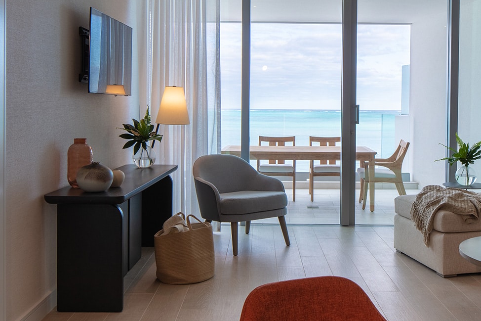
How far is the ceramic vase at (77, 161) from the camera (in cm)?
317.8
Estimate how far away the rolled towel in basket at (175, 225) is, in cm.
368.1
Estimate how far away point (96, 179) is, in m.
3.008
